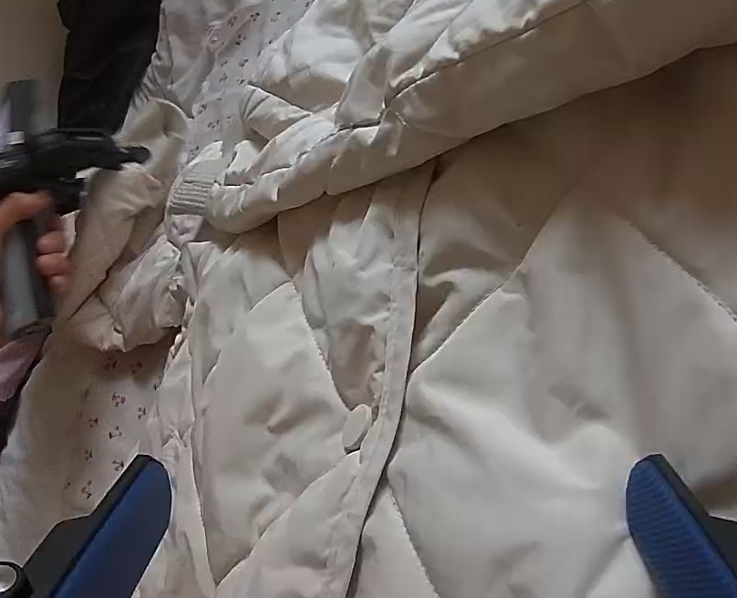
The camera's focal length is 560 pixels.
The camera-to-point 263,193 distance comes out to 255 millimetres.
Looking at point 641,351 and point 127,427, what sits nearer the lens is point 641,351.
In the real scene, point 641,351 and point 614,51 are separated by 69 millimetres, point to point.
